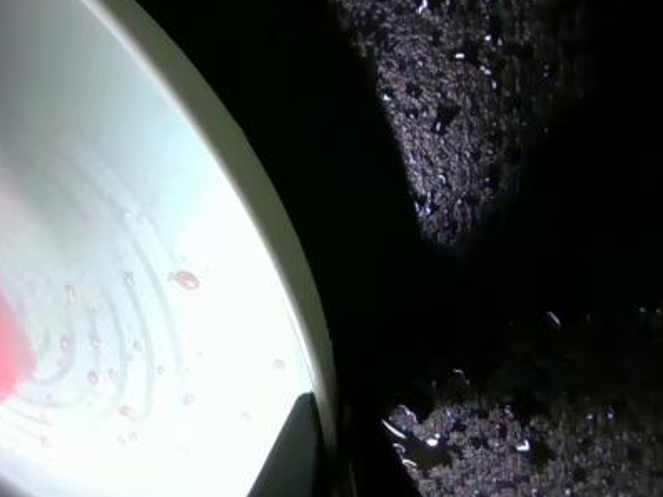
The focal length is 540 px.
Given the spot at pixel (14,464) and the spot at pixel (166,269), the farther one from the lens is the spot at pixel (14,464).
The spot at pixel (511,195) appears at a camera distance of 78 millimeters.
The extra depth of the spot at pixel (122,302) over the spot at pixel (420,235) is 28 millimeters.
Measured point to point, the spot at pixel (662,354) and the spot at pixel (122,302) are 98 millimeters apart.
Comparing the spot at pixel (4,194) with the spot at pixel (662,354), the nearer to the camera is the spot at pixel (662,354).
Between the spot at pixel (4,194) and the spot at pixel (166,269), the distance is 41 millimeters.
The segment joining the spot at pixel (420,235) and the spot at pixel (511,195) has a length of 15 millimeters.
